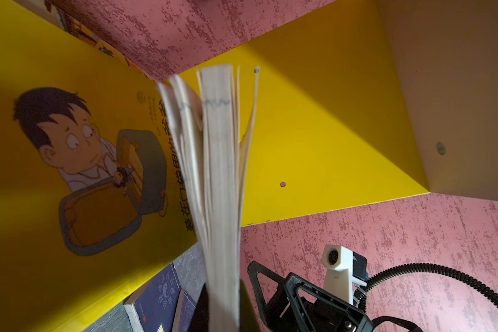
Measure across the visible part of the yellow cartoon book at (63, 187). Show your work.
Physical size ≈ 14.4 cm
Edges: (41, 18), (83, 328)
Size in pixels = √((83 - 41)² + (328 - 18)²) = 313 px
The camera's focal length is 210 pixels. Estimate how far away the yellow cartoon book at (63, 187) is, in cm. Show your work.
Distance = focal length · physical size / size in pixels = 210 · 14.4 / 313 = 9.7 cm
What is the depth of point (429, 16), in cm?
14.6
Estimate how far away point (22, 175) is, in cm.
8.5
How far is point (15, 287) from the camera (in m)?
0.076
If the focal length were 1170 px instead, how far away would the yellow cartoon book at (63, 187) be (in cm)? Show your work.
Distance = focal length · physical size / size in pixels = 1170 · 14.4 / 313 = 53.8 cm
